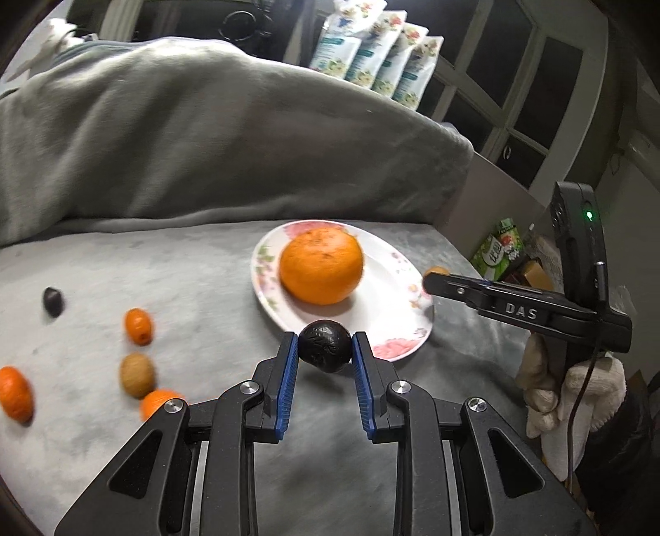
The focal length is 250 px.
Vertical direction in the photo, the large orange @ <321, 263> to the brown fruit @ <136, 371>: down.
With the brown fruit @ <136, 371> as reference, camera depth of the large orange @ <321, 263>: farther.
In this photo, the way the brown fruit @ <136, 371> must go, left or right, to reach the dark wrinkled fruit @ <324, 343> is right.
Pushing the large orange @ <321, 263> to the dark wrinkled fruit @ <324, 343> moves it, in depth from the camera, closer
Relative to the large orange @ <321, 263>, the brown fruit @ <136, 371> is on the left in the image.
